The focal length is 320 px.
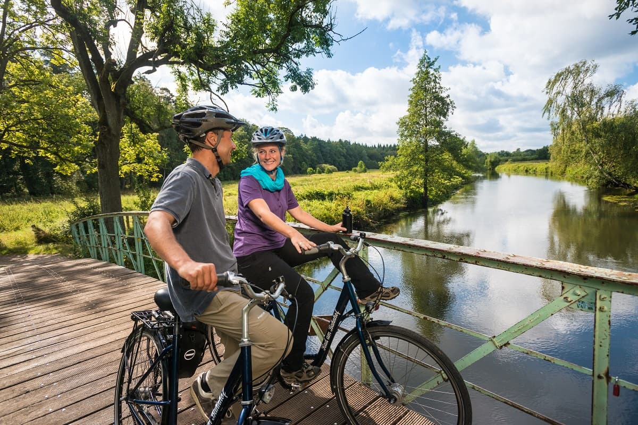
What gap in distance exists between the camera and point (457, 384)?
5.42 ft

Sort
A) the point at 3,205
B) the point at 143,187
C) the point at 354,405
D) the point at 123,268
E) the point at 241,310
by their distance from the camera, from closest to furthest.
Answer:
the point at 241,310
the point at 354,405
the point at 123,268
the point at 143,187
the point at 3,205

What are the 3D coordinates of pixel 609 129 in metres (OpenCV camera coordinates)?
(23.84, -6.84, 26.52)

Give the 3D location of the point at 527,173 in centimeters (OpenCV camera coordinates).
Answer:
(5114, -960, 7925)

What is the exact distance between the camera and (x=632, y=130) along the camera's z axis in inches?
998

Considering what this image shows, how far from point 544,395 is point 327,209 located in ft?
45.4

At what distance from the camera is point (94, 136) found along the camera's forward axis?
12.4 m

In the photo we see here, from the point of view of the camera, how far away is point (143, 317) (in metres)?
1.88

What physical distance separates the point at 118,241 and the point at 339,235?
548 cm

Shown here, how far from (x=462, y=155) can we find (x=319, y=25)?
20.8 meters

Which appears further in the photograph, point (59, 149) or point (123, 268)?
point (59, 149)

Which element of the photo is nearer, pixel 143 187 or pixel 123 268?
pixel 123 268

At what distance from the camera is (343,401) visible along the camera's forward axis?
2039 millimetres

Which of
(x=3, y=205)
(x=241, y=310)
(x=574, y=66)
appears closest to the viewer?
(x=241, y=310)

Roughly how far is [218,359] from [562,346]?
7644 millimetres

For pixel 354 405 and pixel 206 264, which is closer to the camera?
pixel 206 264

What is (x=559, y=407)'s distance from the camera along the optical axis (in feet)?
17.7

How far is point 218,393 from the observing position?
5.08ft

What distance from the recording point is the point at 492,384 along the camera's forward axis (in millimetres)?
5992

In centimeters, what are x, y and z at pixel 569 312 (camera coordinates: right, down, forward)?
(662, 265, 852)

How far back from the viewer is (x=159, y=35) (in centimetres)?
821

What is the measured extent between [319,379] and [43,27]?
14.1 meters

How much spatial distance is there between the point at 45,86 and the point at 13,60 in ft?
5.22
